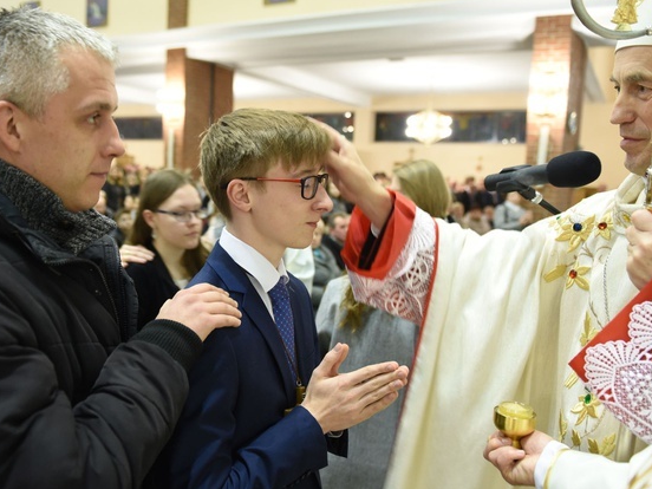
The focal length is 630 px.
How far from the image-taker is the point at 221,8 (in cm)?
956

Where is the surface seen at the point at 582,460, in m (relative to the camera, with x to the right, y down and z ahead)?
(0.43, 0.37, 1.09)

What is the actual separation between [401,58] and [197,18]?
10.6ft

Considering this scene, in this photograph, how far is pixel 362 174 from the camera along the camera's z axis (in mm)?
1679

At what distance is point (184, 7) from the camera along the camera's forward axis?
984 cm

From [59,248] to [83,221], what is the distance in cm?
9

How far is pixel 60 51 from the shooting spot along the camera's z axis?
43.1 inches

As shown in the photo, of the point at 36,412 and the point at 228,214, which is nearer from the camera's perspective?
the point at 36,412

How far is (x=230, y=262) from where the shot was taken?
1.45m

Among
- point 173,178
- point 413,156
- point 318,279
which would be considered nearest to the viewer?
point 173,178

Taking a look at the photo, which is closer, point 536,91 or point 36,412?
point 36,412

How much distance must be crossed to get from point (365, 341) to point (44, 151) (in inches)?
62.8

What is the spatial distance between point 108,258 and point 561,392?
1145 millimetres

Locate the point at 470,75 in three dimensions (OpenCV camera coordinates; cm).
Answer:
(292, -345, 1299)

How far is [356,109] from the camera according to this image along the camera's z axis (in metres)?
17.3

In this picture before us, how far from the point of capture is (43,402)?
0.89m

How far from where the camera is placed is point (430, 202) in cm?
283

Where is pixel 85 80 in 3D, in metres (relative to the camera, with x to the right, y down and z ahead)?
(-0.44, -0.30, 1.12)

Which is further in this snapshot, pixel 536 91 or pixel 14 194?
pixel 536 91

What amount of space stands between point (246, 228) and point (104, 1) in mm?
10828

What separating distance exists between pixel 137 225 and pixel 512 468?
8.11 ft

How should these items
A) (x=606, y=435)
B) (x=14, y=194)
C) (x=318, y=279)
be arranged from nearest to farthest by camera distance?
(x=14, y=194), (x=606, y=435), (x=318, y=279)

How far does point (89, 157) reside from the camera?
1170 millimetres
